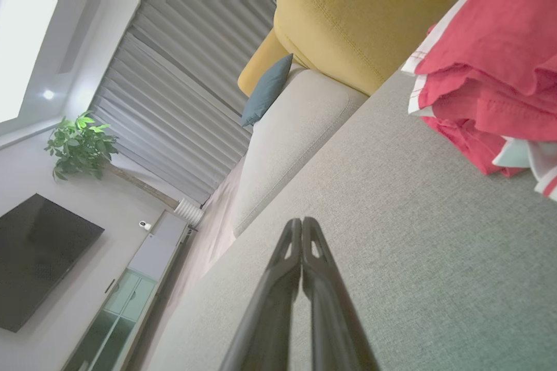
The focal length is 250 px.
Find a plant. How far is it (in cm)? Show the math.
Location: (80, 146)
Endpoints: (61, 178), (97, 124)
Apparent size = sqrt((97 - 61)**2 + (178 - 124)**2) = 65 px
Physical size ~ 76.6 cm
Distance = focal length * physical size / apparent size = 250 * 76.6 / 65 = 294.6 cm
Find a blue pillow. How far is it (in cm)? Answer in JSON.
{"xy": [267, 90], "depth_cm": 165.1}
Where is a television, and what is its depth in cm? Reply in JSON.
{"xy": [26, 258], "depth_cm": 203.0}
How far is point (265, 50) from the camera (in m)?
2.563
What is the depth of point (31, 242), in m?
2.139
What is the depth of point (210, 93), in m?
3.555
